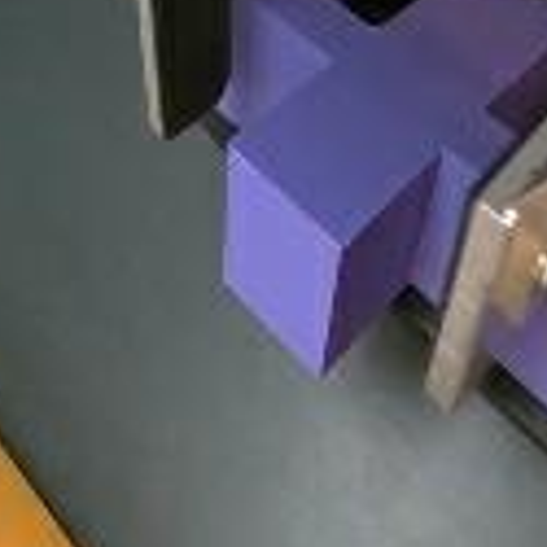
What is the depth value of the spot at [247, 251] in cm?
15.0 centimetres.
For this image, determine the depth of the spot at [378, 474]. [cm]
21.1 centimetres.
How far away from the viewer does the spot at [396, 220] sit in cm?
14.2 centimetres.
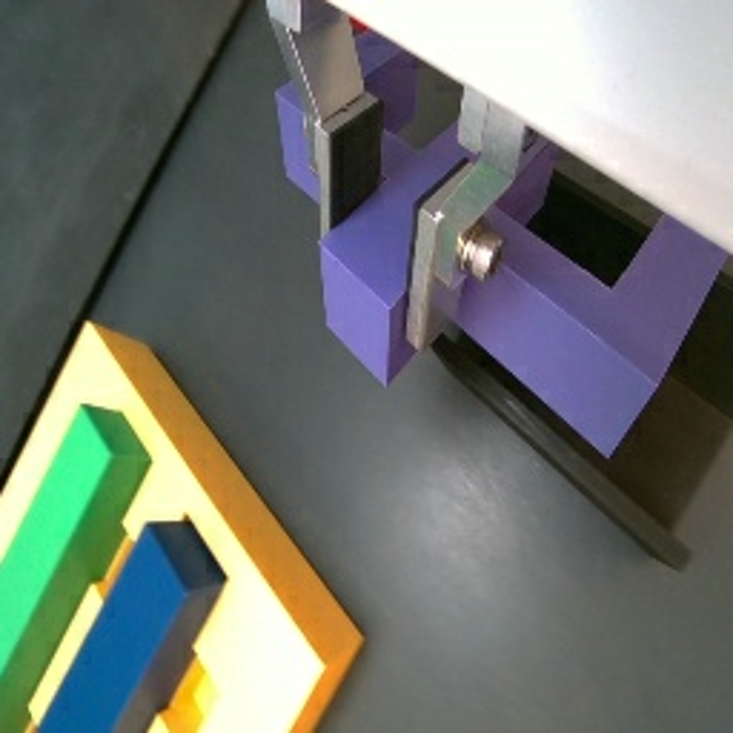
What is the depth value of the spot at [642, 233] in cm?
19.5 centimetres.
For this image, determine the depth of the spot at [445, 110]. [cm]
28.4 centimetres.
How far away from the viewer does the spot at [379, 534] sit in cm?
25.7 centimetres.
